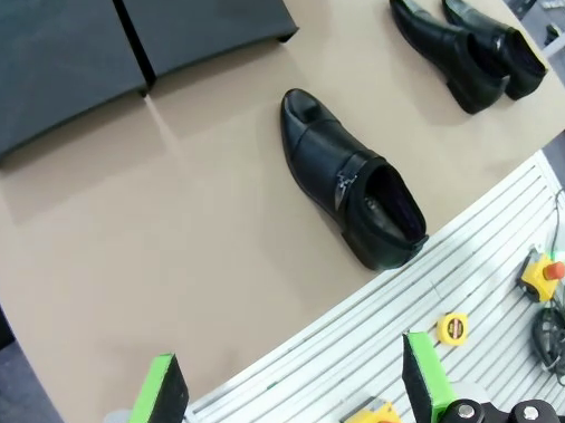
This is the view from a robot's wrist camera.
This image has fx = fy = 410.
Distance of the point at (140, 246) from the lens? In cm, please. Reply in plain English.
The point at (140, 246) appears at a camera distance of 45.9 cm.

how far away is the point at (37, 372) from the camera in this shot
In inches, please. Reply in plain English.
From the viewpoint of this photo, the point at (37, 372) is 15.1 in away.

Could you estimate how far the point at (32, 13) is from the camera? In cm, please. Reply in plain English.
Looking through the camera, the point at (32, 13) is about 39.8 cm away.

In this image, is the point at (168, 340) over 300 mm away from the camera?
Yes.

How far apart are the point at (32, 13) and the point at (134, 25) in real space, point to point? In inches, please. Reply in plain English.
The 3D distance between the point at (32, 13) and the point at (134, 25) comes to 5.4 in.

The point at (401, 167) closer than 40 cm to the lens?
No.

